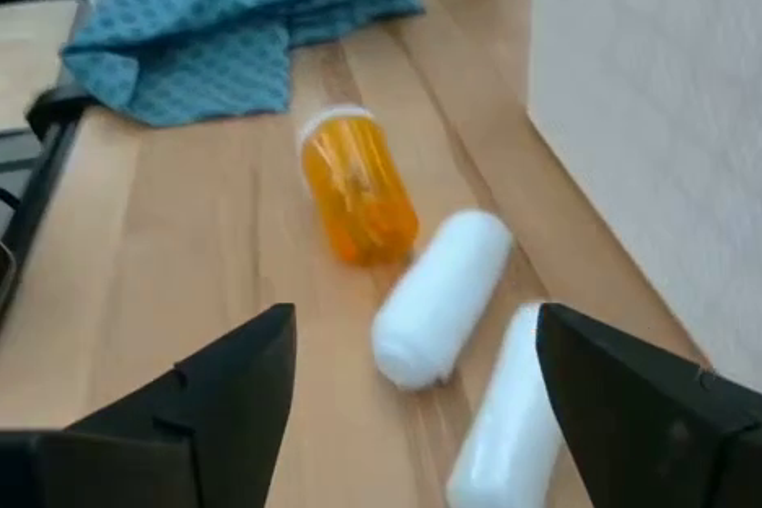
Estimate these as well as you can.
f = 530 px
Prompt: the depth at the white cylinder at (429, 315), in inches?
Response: That's 7 inches.

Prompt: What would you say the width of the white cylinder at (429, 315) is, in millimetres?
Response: Probably around 32 millimetres.

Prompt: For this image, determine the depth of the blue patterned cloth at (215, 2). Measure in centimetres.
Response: 36 centimetres or so.

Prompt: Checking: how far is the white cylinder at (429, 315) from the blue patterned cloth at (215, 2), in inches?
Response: Just about 11 inches.

